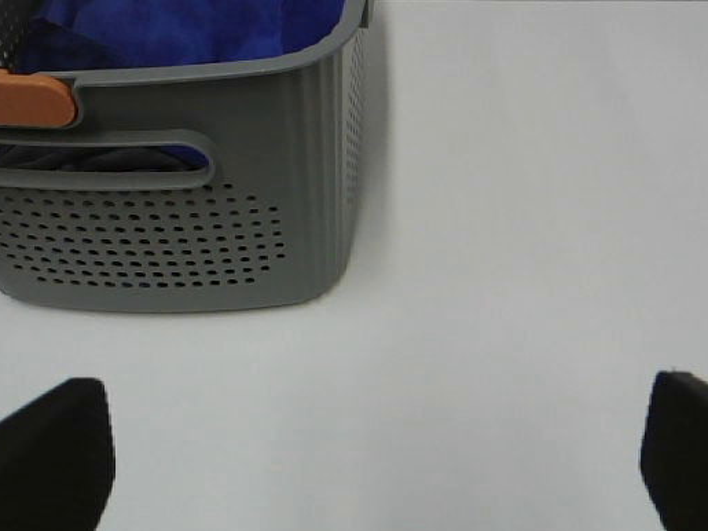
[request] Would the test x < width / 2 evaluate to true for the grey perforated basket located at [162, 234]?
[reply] yes
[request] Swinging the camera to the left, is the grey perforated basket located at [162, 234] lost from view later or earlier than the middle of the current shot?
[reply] later
